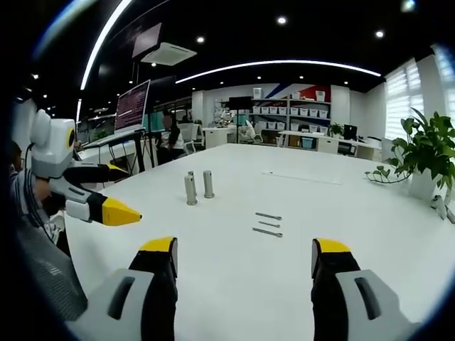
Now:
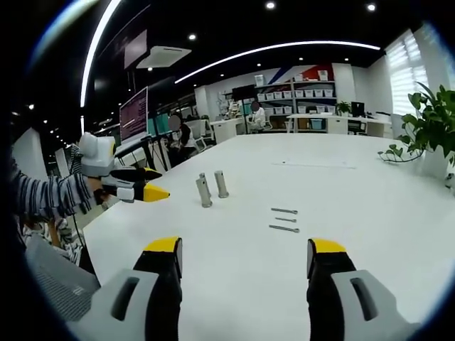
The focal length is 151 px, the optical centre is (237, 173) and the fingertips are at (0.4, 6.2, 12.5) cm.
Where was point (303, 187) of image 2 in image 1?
[289, 197]
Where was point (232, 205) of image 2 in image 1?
[217, 206]
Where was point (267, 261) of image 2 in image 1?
[250, 261]
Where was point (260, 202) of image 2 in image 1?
[245, 206]
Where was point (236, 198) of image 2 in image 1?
[221, 200]
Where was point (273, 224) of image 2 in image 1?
[256, 228]
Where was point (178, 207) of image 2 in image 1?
[162, 202]
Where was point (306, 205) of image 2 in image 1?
[291, 213]
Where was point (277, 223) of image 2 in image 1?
[261, 227]
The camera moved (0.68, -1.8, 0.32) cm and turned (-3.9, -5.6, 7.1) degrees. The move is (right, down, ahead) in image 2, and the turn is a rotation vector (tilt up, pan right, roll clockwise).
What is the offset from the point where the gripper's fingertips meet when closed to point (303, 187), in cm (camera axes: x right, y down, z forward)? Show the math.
In image 1: (289, 197)
Lens distortion: small
Without the rotation = (289, 197) rotated by (3.9, 5.6, -7.1) degrees = (308, 180)
Shift in y = 180 - 187 = -7 px, too small to triangulate
Depth: about 34.0 cm
Right of the camera: about 16.2 cm
Down from the camera: about 3.5 cm
From the fingertips = (right, down, depth) - fingertips = (16.2, 3.5, 34.0) - (0.4, 6.2, 12.5) = (15.8, -2.7, 21.5) cm
Between the fingers? no
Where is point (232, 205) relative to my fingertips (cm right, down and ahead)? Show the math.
In image 1: (217, 206)
Lens distortion: small
Without the rotation = (217, 206) rotated by (3.9, 5.6, -7.1) degrees = (236, 196)
Shift in y = 196 - 205 = -9 px, too small to triangulate
Depth: about 32.4 cm
Right of the camera = (x - centre x) * depth / focal length = (232 - 237) * 32.4 / 151 = -1.1 cm
Down from the camera = (y - centre y) * depth / focal length = (205 - 173) * 32.4 / 151 = 6.9 cm
From the fingertips = (right, down, depth) - fingertips = (-1.1, 6.9, 32.4) - (0.4, 6.2, 12.5) = (-1.5, 0.7, 19.9) cm
Between the fingers? no
